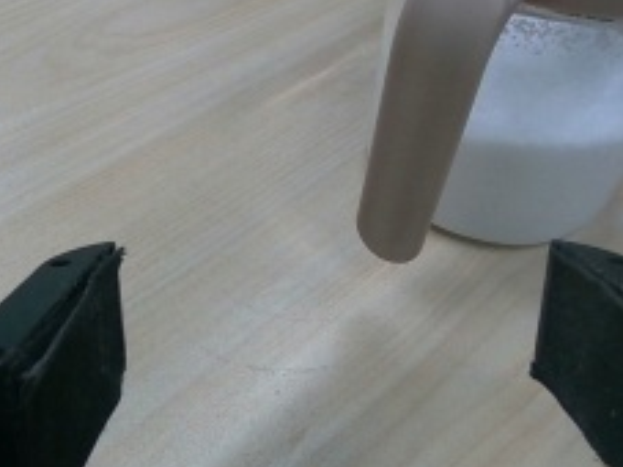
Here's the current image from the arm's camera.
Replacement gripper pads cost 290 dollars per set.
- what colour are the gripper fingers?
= The gripper fingers are black.
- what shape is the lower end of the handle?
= The lower end of the handle is rounded.
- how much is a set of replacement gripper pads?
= A set of replacement gripper pads costs 290 dollars.
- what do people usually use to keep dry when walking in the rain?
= An umbrella or raincoat
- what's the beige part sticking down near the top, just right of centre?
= A handle
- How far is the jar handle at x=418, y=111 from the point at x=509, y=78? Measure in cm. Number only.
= 4
